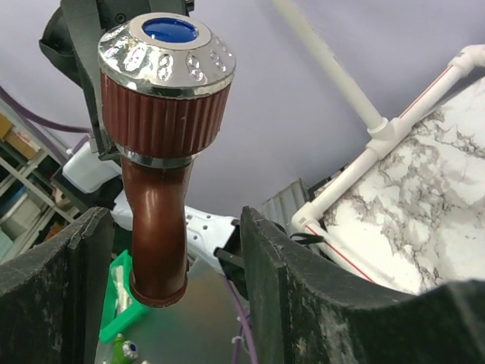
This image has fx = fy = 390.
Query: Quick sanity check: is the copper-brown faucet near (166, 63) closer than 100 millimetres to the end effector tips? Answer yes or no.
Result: Yes.
